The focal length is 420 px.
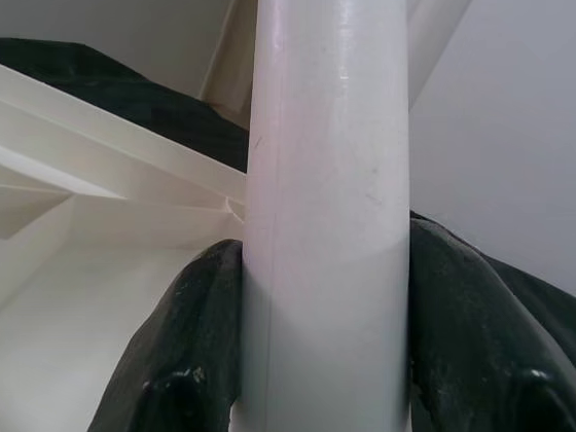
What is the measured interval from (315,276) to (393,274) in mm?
15

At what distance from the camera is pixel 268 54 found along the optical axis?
0.080m

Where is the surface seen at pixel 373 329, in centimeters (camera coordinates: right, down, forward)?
(1.5, 2.0, 7.3)

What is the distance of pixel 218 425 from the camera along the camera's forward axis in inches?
2.51

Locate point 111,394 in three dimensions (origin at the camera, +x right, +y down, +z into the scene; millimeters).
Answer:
(-26, 26, 62)

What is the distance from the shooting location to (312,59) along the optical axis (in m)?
0.078

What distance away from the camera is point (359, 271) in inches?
2.90

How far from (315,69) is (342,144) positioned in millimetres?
15

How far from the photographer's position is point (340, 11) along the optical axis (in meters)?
0.078

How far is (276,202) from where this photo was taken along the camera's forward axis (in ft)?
0.252

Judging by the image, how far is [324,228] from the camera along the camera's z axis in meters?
0.074

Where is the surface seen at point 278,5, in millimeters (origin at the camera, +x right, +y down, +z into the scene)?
(-2, -41, 80)

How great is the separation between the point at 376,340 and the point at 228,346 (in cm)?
2.6

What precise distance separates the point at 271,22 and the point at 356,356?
0.065 m

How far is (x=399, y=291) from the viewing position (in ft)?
0.250

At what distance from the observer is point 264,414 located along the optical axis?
0.074 metres

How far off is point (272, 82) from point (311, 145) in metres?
0.015
